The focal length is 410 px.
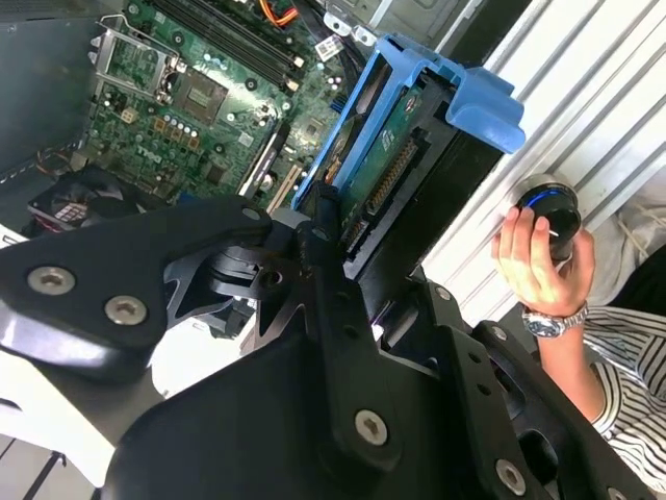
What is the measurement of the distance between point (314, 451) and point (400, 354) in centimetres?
5.9

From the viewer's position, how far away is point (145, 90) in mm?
398

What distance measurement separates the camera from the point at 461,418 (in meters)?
0.076

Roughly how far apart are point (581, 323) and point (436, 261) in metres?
0.194

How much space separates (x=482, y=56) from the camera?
0.757 ft

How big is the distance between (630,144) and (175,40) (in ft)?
1.524

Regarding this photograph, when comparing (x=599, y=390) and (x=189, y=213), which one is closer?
(x=189, y=213)

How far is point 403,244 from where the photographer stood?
12.3cm

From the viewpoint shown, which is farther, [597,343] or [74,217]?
[597,343]

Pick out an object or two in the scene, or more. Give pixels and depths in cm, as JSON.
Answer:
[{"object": "disk", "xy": [400, 176], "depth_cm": 11.3}]

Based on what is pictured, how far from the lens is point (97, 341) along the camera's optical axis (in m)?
0.061

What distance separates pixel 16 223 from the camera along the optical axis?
0.317m

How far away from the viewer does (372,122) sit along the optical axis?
142mm

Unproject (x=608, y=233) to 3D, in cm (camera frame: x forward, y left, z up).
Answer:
(73.5, -49.9, 2.6)

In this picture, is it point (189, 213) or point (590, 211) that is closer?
point (189, 213)

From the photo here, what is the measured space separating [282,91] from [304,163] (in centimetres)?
7.8

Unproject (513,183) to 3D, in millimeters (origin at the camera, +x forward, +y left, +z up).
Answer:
(455, -202, 71)

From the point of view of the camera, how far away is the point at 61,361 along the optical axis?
0.203 feet
